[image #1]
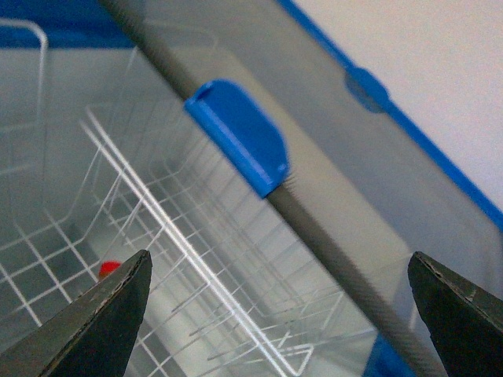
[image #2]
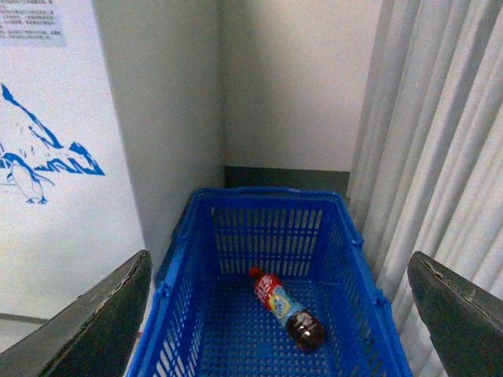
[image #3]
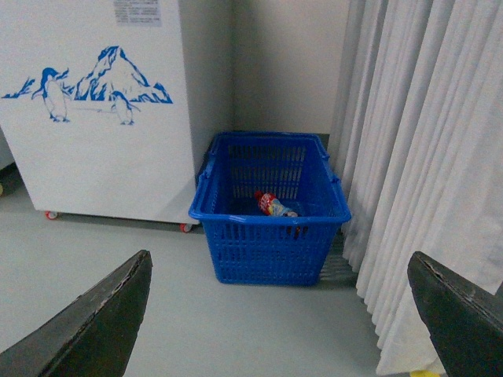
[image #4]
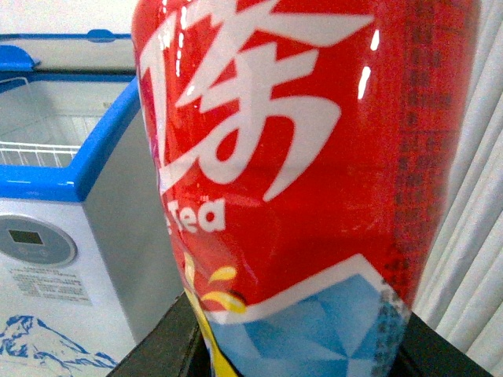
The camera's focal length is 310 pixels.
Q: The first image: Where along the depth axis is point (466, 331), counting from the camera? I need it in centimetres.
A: 7.6 cm
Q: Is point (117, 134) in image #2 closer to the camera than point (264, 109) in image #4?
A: Nope
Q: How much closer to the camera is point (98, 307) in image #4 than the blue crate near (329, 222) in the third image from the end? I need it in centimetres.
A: 25.9 cm
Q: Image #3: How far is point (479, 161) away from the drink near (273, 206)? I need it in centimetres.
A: 65.1 cm
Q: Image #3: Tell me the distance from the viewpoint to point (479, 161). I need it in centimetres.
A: 37.1 cm
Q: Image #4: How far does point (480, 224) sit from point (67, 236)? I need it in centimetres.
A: 47.9 cm
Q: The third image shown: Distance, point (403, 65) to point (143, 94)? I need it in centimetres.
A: 55.1 cm
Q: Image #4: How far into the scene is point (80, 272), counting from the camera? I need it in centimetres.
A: 37.2 cm
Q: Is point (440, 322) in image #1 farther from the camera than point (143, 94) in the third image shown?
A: Nope
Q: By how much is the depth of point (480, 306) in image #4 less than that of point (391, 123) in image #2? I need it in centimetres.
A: 28.6 cm
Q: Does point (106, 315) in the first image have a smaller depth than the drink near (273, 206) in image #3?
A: Yep
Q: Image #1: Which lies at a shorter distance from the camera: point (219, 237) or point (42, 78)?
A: Point (42, 78)
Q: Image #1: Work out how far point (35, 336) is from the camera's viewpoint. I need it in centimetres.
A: 6.5 cm
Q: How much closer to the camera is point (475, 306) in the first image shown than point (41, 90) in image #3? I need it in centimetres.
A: 67.2 cm
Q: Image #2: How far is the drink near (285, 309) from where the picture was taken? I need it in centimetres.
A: 65.7 cm
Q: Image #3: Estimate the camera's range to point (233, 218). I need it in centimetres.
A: 67.9 cm
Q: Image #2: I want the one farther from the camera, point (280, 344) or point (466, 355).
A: Point (280, 344)
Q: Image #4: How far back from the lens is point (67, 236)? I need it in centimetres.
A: 33.9 cm
